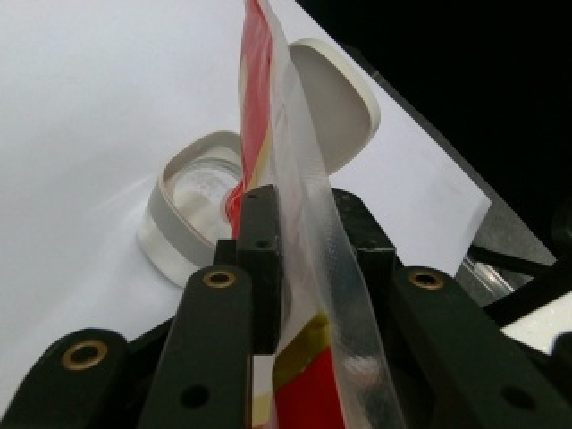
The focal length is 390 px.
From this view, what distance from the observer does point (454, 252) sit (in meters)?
0.452

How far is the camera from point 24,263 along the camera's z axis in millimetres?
258

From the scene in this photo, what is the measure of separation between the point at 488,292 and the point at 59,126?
1.464 meters

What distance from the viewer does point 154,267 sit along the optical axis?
11.76 inches

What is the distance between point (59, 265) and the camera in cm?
26.8

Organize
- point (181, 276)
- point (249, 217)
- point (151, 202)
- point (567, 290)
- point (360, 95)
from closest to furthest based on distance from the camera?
point (249, 217) → point (360, 95) → point (151, 202) → point (181, 276) → point (567, 290)

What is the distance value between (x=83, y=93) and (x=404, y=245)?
1.138 feet

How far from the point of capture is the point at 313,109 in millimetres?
227

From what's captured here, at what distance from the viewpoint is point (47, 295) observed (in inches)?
10.15

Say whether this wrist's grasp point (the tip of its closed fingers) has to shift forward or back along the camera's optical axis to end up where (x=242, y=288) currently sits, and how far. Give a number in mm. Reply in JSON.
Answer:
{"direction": "back", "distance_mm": 38}

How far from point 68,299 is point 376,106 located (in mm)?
239

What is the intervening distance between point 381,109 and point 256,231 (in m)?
0.435

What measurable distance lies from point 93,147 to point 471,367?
32.4 centimetres

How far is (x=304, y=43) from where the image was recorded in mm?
206

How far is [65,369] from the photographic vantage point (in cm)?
5.6

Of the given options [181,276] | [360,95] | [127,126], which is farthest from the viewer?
[127,126]

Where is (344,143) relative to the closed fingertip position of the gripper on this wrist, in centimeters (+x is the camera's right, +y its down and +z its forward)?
(3.1, -4.3, 11.4)

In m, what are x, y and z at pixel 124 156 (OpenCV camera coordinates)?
(-0.137, -0.049, 0.320)

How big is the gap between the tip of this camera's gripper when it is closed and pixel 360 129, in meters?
0.120

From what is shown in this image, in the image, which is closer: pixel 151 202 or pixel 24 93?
pixel 151 202

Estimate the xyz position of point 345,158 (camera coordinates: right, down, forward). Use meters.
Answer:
(0.035, -0.033, 0.230)

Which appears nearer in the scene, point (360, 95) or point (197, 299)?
point (197, 299)

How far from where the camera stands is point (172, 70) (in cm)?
37.4

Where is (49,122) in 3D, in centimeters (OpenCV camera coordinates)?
(-19.3, -7.5, 30.1)

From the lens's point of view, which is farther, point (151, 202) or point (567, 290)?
point (567, 290)

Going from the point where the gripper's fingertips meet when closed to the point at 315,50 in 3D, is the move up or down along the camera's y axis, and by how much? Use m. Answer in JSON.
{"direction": "up", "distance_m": 0.088}

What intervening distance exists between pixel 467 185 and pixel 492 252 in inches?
40.25
